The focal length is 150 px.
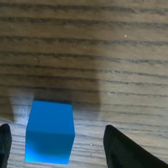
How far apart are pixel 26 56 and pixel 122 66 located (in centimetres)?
5.8

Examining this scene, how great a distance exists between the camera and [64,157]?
3.24 inches

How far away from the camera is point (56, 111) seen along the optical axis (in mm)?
92

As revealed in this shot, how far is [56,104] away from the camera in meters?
0.10

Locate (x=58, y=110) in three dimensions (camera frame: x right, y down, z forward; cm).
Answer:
(-1.6, 1.6, 9.4)

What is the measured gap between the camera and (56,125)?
8.2 centimetres

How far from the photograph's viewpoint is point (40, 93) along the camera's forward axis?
97 millimetres

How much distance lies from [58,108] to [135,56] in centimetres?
5.5

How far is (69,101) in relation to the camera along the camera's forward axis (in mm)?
103

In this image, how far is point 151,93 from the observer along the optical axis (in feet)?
0.36

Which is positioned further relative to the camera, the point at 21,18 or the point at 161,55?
the point at 161,55

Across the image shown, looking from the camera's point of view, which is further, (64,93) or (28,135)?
(64,93)

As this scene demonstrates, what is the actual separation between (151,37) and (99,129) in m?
0.07

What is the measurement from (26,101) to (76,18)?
0.200ft

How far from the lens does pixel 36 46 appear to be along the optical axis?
3.30 inches

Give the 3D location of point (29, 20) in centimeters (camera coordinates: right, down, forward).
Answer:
(-2.8, -3.4, 7.7)
